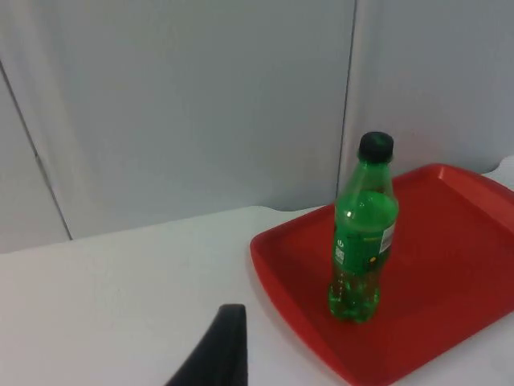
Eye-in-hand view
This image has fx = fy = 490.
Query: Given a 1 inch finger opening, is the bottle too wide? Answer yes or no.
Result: yes
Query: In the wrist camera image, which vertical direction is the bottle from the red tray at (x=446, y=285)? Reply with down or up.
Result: up
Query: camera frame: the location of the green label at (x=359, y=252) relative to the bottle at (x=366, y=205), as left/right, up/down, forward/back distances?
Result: left by 0.0 inches, down by 1.9 inches, forward by 1.1 inches
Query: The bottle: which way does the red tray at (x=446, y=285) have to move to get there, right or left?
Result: left
